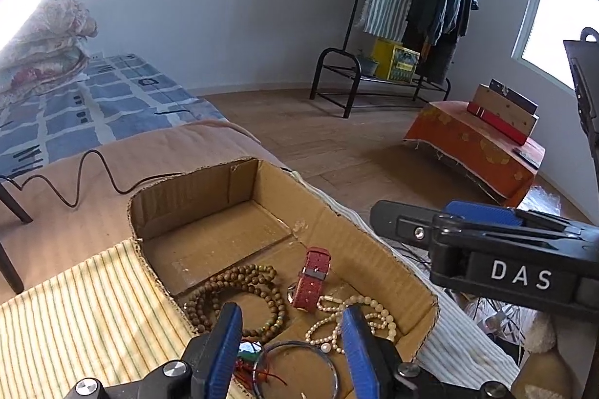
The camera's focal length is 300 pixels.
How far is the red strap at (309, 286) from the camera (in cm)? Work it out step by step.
Actual span ≈ 5.3 cm
Edges: (302, 309), (322, 248)
Span in pixels = √((322 - 302)² + (309 - 248)²) = 64 px
Distance from the camera = focal length · actual span / span in pixels = 300 · 5.3 / 64 = 24.8 cm
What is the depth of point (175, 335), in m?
0.231
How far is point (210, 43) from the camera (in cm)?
138.4
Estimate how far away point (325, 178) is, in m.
1.113
